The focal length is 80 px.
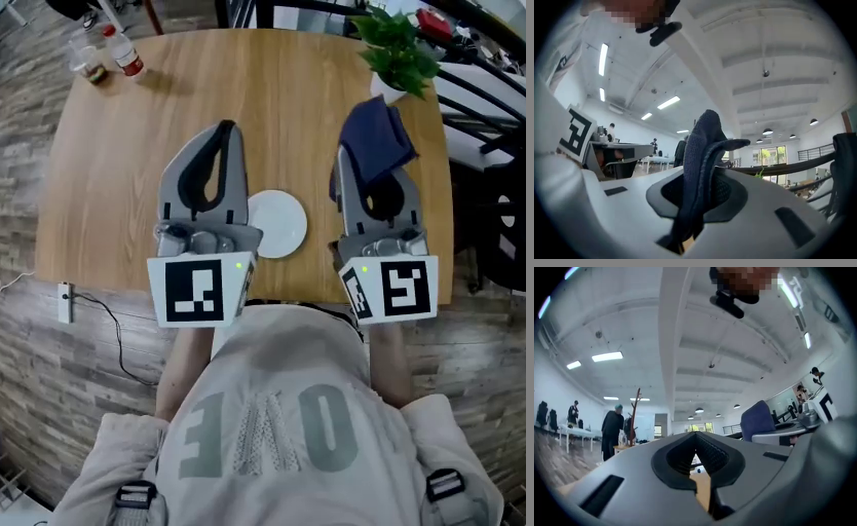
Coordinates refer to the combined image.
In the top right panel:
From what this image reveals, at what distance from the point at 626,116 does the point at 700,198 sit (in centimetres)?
588.0

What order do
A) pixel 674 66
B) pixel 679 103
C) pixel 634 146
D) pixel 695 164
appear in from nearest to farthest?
pixel 695 164 < pixel 634 146 < pixel 674 66 < pixel 679 103

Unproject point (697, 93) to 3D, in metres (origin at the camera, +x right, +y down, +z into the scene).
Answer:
(-0.006, -1.535, 3.193)

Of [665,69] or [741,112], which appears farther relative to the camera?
[741,112]

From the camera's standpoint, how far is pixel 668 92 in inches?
121.87

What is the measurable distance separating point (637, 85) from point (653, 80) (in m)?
0.786

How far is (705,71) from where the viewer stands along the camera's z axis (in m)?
0.886

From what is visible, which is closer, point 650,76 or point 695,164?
point 695,164

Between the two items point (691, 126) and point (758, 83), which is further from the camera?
point (691, 126)

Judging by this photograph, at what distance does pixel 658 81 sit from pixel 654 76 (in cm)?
25.1

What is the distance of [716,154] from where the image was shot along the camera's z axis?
0.080 meters

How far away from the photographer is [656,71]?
1.939m

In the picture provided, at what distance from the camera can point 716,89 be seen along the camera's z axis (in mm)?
1162

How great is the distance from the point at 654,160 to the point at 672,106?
2.893m

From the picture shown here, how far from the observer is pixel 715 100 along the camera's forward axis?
55.62 inches

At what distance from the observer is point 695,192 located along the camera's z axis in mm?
68

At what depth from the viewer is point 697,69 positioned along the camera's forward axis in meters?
0.856

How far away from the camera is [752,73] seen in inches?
76.00

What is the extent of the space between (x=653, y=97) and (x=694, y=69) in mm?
3313

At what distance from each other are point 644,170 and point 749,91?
5.827 meters

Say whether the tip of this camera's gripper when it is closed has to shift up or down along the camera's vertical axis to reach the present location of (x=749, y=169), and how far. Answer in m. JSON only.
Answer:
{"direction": "down", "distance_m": 0.292}

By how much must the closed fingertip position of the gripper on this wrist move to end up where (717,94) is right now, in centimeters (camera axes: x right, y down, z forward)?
(36.0, -66.0, 115.6)

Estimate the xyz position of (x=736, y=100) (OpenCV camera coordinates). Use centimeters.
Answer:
(179.8, -129.7, 323.2)

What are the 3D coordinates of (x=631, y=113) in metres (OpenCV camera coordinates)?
(-4.274, -0.985, 3.997)

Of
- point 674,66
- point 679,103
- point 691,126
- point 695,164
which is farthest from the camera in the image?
point 691,126

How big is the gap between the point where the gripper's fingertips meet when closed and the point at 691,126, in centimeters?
614.0

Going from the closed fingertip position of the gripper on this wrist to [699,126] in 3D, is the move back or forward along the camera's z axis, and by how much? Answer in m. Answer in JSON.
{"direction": "back", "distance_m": 0.021}
